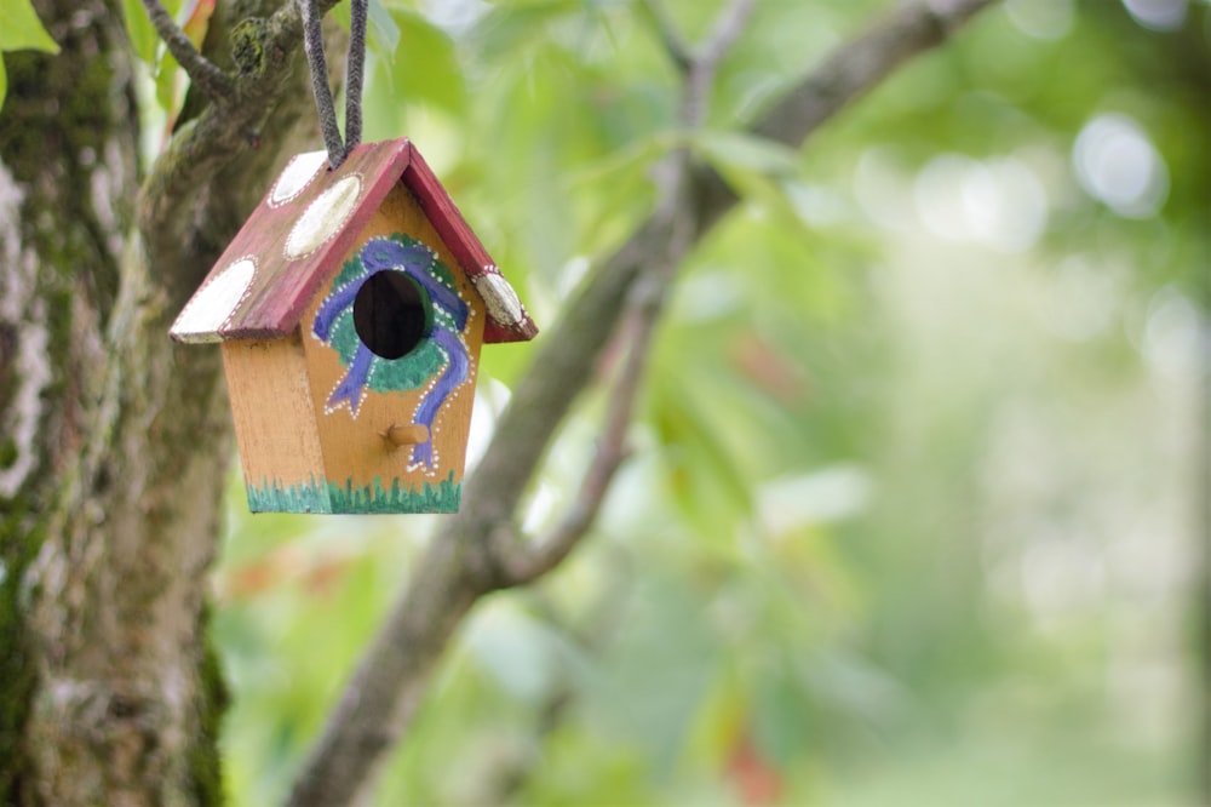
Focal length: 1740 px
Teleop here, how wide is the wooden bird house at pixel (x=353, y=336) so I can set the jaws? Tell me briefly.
The wooden bird house at pixel (x=353, y=336) measures 12.7 cm across.

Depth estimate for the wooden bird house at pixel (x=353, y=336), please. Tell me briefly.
In camera coordinates, the wooden bird house at pixel (x=353, y=336) has a depth of 62.1 cm.

